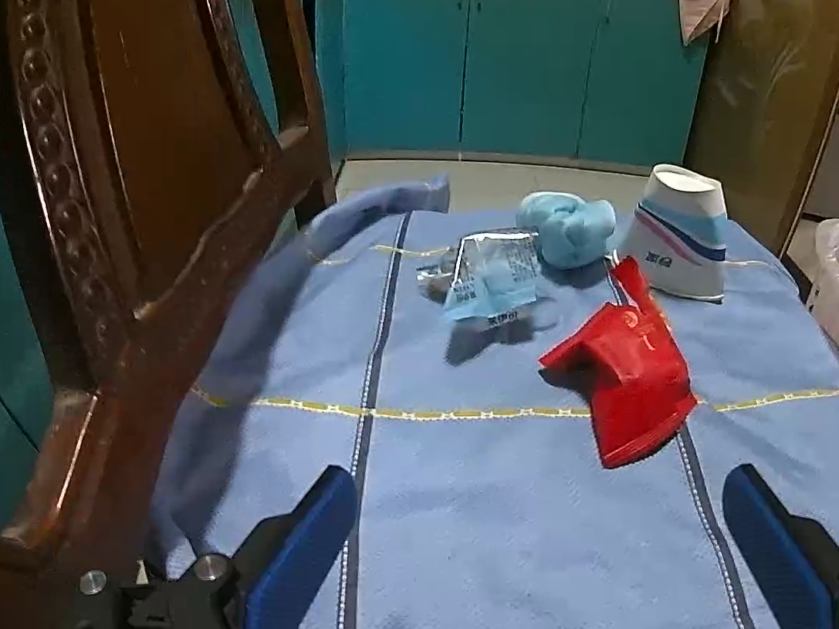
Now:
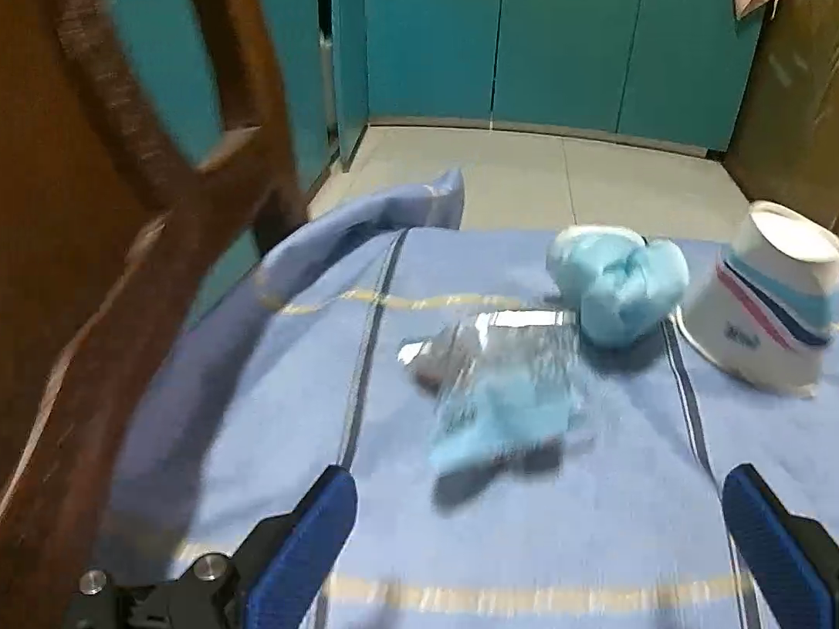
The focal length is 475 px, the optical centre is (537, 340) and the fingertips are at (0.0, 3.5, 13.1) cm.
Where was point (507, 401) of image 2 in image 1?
[495, 288]
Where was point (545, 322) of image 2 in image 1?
[517, 238]
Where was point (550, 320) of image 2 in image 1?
[521, 238]
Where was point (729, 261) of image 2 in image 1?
[642, 203]
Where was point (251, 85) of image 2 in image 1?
[304, 93]
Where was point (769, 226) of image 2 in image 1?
[667, 178]
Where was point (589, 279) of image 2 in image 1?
[544, 217]
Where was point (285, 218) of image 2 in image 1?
[322, 199]
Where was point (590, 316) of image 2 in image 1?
[546, 242]
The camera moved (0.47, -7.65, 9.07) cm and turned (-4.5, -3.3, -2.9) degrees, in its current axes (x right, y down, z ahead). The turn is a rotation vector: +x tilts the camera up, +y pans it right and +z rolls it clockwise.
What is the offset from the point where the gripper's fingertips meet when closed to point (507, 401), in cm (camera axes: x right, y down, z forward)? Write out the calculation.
Same point in image 1: (495, 288)
Lens distortion: small
Without the rotation = (495, 288) rotated by (4.5, 3.3, 2.9) degrees = (526, 249)
Disparity in y = 249 − 401 = -152 px
Pixels from centre = 249 − 340 = -91 px
Depth = (focal length × move down − pixels from centre × move ahead) ÷ disparity = (475 × (-7.65) − (-91) × 9.07) ÷ (-152) = (-3633.75 − (-825.37)) ÷ (-152) = -2808.38 ÷ (-152) = 18.5 cm
Right of the camera = (x − centre x) × depth ÷ focal length = (507 − 537) × 18.5 ÷ 475 = -1.2 cm
Down from the camera = (y − centre y) × depth ÷ focal length = (401 − 340) × 18.5 ÷ 475 = 2.4 cm
From the fingertips = (right, down, depth) − fingertips = (-1.2, 2.4, 18.5) − (0.0, 3.5, 13.1) = (-1.2, -1.1, 5.4) cm
Would the fingertips close on that exact spot? no
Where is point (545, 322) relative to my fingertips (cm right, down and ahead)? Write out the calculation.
Same point in image 1: (517, 238)
Lens distortion: small
Without the rotation = (517, 238) rotated by (4.5, 3.3, 2.9) degrees = (550, 198)
Disparity in y = 198 − 322 = -124 px
Pixels from centre = 198 − 340 = -142 px
Depth = (focal length × move down − pixels from centre × move ahead) ÷ disparity = (475 × (-7.65) − (-142) × 9.07) ÷ (-124) = (-3633.75 − (-1287.94)) ÷ (-124) = -2345.81 ÷ (-124) = 18.9 cm
Right of the camera = (x − centre x) × depth ÷ focal length = (545 − 537) × 18.9 ÷ 475 = 0.3 cm
Down from the camera = (y − centre y) × depth ÷ focal length = (322 − 340) × 18.9 ÷ 475 = -0.7 cm
From the fingertips = (right, down, depth) − fingertips = (0.3, -0.7, 18.9) − (0.0, 3.5, 13.1) = (0.3, -4.2, 5.8) cm
Would the fingertips close on that exact spot? no
